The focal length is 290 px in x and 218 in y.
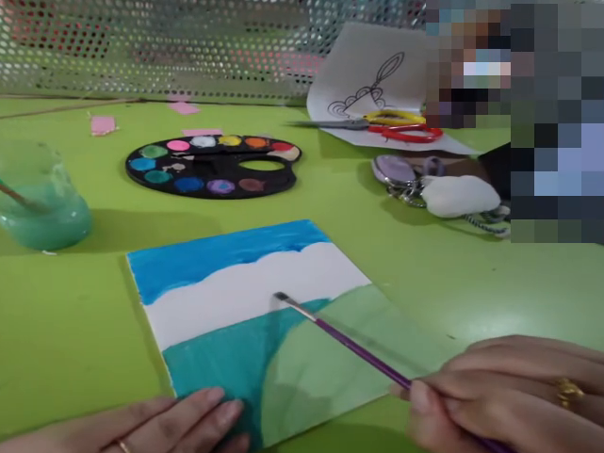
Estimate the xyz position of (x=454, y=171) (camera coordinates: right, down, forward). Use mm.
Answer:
(183, -90, 478)

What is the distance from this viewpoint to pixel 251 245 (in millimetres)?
255

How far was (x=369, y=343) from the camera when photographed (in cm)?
22.0

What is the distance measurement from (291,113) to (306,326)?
43.2 centimetres

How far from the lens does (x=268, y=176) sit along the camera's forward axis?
34.7 cm

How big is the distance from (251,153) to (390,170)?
0.537ft

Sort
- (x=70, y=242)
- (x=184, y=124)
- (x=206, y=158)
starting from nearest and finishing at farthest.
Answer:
(x=70, y=242) < (x=206, y=158) < (x=184, y=124)

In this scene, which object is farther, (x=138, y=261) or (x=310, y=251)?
(x=310, y=251)

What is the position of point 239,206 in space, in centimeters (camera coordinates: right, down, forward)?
(-6.1, -2.8, 29.9)

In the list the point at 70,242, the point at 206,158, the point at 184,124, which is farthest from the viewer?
the point at 184,124

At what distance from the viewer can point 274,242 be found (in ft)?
0.877

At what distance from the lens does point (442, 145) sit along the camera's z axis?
523 mm

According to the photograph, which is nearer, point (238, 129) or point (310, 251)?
point (310, 251)

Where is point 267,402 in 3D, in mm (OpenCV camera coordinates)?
(-17, 136, 163)

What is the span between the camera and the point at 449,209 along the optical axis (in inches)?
14.31

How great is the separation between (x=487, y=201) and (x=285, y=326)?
0.966 feet

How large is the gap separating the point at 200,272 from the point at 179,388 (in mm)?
104

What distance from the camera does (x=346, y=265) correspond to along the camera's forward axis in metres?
0.277

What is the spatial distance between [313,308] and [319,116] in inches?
16.20

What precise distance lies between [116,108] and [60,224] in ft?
0.994

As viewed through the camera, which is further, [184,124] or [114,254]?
[184,124]

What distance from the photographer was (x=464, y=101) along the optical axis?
0.544 meters

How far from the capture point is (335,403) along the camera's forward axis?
17.9 centimetres
